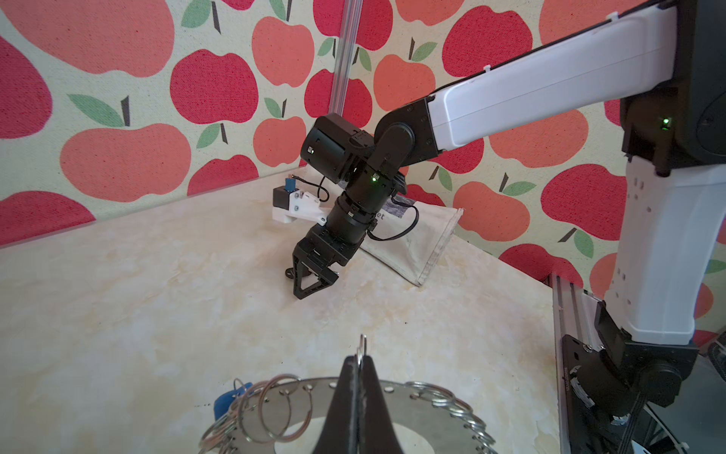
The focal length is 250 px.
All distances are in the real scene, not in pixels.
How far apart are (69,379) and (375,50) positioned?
82.6 cm

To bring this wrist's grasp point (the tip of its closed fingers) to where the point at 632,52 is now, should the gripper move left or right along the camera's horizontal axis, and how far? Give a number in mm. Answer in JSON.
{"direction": "right", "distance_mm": 217}

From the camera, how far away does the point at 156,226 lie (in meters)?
0.45

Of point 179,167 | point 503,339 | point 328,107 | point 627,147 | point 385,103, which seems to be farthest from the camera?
point 328,107

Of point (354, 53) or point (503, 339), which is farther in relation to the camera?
point (354, 53)

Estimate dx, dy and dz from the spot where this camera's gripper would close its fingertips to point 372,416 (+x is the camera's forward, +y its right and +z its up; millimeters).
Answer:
(-29, 5, 4)

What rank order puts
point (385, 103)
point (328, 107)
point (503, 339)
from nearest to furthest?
point (503, 339)
point (385, 103)
point (328, 107)

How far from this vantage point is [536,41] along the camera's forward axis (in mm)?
519

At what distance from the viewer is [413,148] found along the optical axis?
27.2 centimetres

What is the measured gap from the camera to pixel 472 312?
0.46 m

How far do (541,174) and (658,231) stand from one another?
1.251 ft

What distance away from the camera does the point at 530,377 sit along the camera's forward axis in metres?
0.38

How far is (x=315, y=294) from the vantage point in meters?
0.41

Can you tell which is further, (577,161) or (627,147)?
(577,161)

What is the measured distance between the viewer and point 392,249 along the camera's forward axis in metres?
0.51

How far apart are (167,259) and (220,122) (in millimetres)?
308

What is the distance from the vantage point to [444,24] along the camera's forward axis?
60.1cm

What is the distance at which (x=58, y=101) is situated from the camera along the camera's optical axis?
360mm

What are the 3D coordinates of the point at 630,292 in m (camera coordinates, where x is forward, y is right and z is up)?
(0.279, 0.301, -0.072)

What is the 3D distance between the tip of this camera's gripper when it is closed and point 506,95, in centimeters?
25.6

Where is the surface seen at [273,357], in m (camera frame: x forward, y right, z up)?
(0.316, -0.105, -0.158)

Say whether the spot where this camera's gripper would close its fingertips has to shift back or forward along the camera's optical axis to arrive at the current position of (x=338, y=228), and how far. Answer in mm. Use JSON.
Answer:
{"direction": "forward", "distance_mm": 251}

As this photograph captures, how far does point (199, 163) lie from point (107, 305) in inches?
12.90

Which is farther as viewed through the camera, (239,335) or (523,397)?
(523,397)

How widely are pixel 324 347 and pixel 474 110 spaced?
31.8 centimetres

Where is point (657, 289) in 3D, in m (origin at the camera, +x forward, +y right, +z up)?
(0.264, 0.313, -0.066)

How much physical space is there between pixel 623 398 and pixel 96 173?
2.741ft
